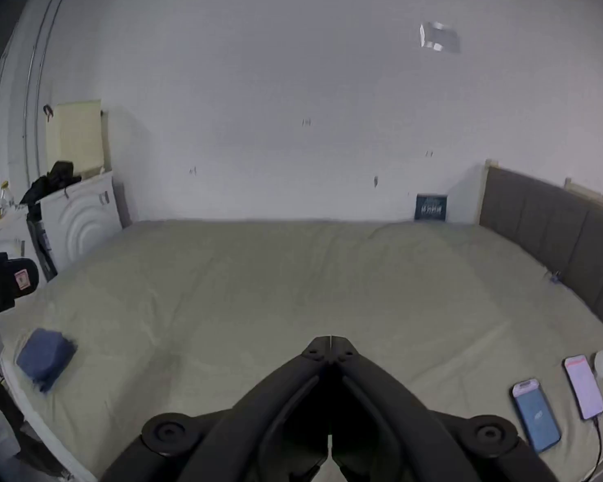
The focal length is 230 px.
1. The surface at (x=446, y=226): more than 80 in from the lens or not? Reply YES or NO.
NO
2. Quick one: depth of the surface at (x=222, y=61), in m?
0.910 m
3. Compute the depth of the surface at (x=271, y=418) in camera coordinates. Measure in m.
0.054 m
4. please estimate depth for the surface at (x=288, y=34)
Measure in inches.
32.3 in
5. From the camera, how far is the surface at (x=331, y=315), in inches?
19.7 in
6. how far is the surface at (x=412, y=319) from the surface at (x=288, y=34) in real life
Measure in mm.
1265 mm
